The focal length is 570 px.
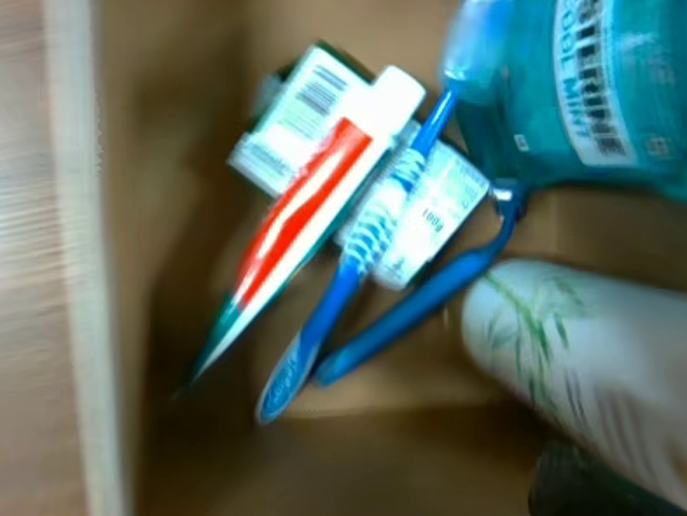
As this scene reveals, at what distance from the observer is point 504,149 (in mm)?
213

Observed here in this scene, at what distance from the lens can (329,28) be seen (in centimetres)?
23.4

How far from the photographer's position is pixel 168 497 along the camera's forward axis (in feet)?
0.620

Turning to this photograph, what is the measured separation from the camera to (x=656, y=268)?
0.210m

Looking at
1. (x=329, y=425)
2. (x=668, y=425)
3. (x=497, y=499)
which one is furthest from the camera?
(x=329, y=425)

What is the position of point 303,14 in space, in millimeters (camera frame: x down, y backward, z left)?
(-98, -231, 17)

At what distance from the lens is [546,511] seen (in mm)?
96

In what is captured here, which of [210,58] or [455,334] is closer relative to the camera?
[210,58]

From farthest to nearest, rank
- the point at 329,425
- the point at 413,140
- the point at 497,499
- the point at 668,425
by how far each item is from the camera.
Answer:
the point at 329,425
the point at 413,140
the point at 497,499
the point at 668,425

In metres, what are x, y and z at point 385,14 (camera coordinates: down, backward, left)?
(-0.099, -0.238, -0.016)

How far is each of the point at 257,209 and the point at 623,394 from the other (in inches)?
5.84

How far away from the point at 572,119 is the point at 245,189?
0.125 metres

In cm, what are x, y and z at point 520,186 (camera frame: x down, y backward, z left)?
(-2.7, -22.5, -6.5)

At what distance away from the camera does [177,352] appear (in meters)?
0.240

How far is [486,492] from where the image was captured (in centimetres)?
19.7

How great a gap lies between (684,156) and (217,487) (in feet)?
0.559

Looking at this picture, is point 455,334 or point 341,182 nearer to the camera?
point 341,182

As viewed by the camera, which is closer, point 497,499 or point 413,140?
point 497,499

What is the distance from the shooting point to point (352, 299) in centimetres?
25.2

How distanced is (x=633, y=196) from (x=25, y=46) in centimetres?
23.6

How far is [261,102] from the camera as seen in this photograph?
232 millimetres

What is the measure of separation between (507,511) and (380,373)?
0.289 ft

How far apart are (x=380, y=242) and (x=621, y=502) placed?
6.00 inches
